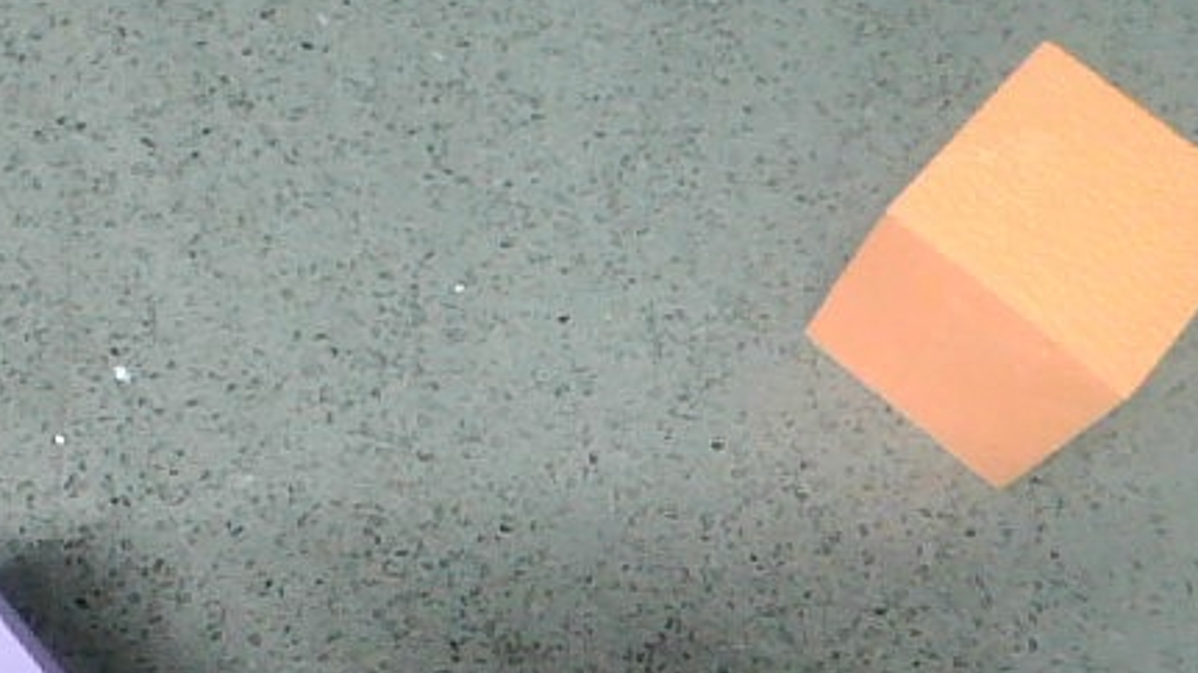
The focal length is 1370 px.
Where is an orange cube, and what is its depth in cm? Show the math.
Position in the image: (1029, 279)
Edge pixels: (919, 178), (1154, 360)
Size in pixels = √((1154 - 919)² + (360 - 178)²) = 297 px
True size ≈ 5.9 cm
Depth = focal length · true size / size in pixels = 1370 · 5.9 / 297 = 27.2 cm
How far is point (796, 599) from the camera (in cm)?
31.6
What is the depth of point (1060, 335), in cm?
27.5
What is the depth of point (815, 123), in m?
0.36
